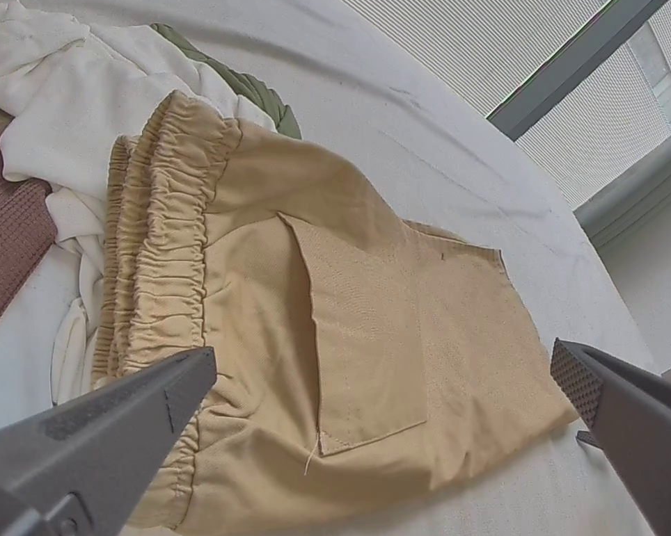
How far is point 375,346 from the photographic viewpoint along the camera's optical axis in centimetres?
19.3

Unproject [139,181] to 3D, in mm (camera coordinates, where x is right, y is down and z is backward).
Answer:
(-77, -30, -129)

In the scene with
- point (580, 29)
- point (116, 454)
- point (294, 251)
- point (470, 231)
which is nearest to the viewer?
point (116, 454)

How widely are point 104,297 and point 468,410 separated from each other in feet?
0.79

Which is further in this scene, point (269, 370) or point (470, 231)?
point (470, 231)

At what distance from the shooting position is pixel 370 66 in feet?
2.00

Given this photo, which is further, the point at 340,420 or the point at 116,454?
the point at 340,420

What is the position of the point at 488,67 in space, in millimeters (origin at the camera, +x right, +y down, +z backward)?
(578, -734, -1126)

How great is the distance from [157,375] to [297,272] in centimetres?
10.0

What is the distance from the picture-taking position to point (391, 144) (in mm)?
471

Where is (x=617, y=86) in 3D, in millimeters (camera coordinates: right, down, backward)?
(1145, -675, -1056)

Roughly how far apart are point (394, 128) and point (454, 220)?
16.8 cm

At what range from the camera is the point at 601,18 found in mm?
904

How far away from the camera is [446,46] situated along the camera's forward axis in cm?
105.6

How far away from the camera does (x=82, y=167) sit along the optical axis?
0.15 meters

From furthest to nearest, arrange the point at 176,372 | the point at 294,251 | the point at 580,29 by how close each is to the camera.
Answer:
the point at 580,29 > the point at 294,251 > the point at 176,372

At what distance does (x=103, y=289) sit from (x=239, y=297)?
0.06 meters

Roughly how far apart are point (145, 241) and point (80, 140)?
87mm

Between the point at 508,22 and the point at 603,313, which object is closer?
the point at 603,313

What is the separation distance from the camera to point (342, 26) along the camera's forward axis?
2.157 ft

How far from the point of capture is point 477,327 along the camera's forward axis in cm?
35.5

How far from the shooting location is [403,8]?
0.94m

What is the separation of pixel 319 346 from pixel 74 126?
0.538ft
